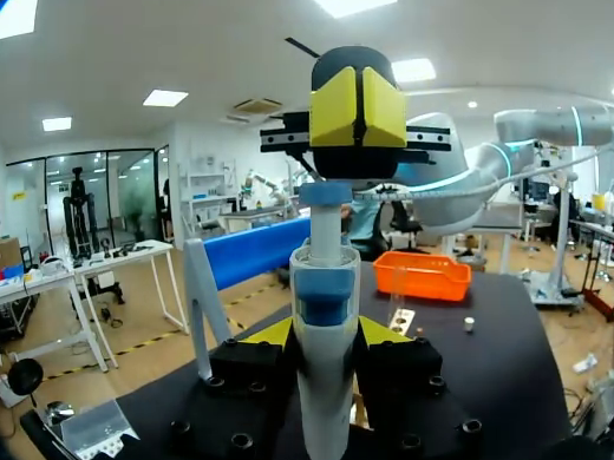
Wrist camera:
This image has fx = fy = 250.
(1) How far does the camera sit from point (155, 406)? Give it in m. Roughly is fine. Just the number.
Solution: 0.3
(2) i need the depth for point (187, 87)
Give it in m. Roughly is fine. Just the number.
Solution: 2.8
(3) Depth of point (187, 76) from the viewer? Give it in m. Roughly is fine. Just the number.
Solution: 2.5
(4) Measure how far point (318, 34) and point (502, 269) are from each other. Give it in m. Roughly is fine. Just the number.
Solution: 2.8
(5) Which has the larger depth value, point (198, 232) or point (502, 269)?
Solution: point (198, 232)
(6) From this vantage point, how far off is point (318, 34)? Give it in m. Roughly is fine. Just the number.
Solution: 1.9
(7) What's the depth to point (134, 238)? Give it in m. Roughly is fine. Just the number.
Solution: 4.8
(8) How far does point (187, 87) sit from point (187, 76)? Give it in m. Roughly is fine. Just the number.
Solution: 0.4
